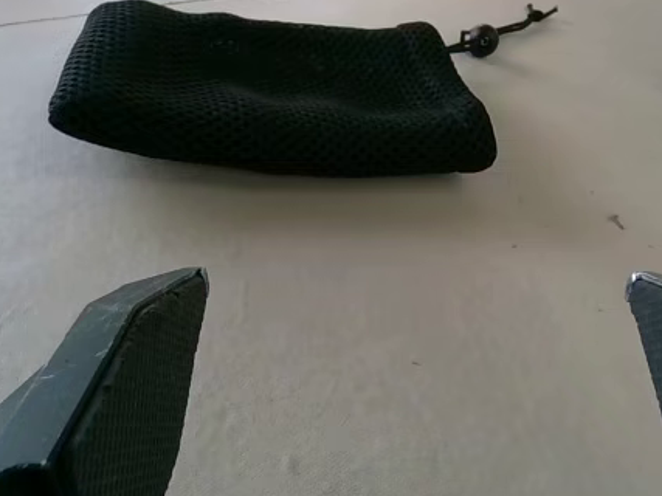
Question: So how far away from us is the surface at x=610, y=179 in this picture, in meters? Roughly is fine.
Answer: 0.24 m from the camera.

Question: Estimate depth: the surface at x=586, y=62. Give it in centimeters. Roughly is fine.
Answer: Roughly 31 cm from the viewpoint.

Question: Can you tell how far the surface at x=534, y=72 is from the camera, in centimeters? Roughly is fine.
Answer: Depth: 29 cm.

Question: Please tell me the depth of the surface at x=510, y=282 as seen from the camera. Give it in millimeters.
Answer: Looks like 187 mm.

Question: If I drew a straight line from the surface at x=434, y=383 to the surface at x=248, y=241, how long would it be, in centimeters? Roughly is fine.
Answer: The distance is about 7 cm.

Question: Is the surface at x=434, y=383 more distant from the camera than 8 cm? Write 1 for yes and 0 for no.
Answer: 1

